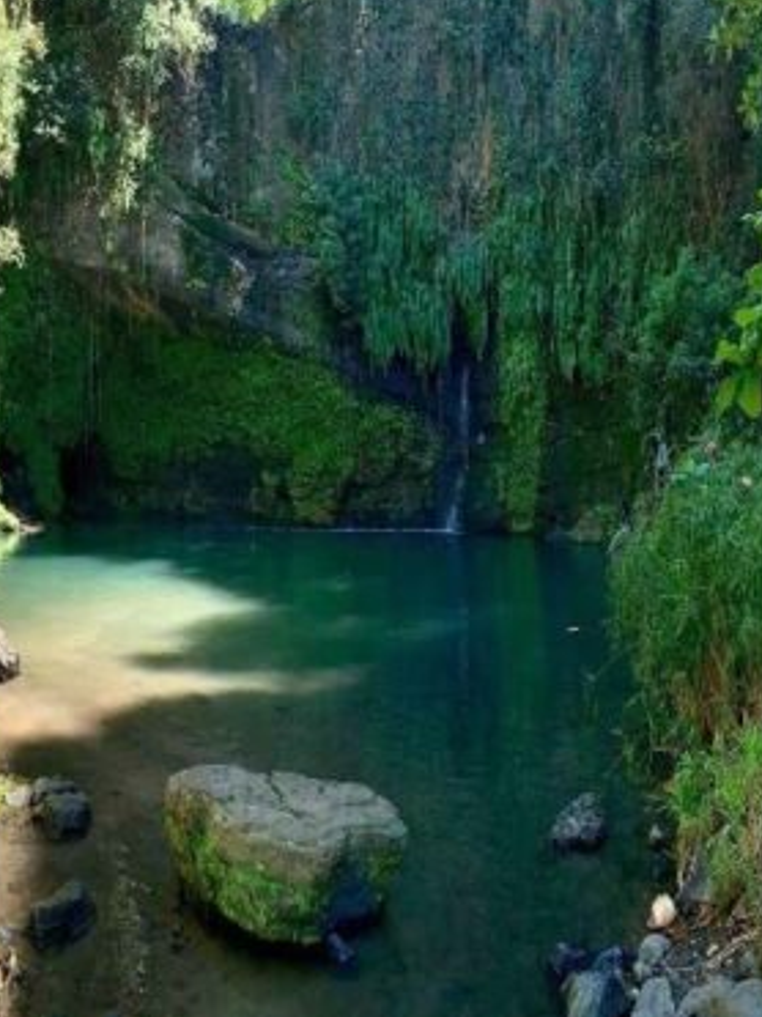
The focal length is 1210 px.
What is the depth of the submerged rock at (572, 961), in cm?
491.8
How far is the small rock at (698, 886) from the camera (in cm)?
519.9
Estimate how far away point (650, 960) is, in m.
4.791
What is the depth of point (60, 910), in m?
5.223
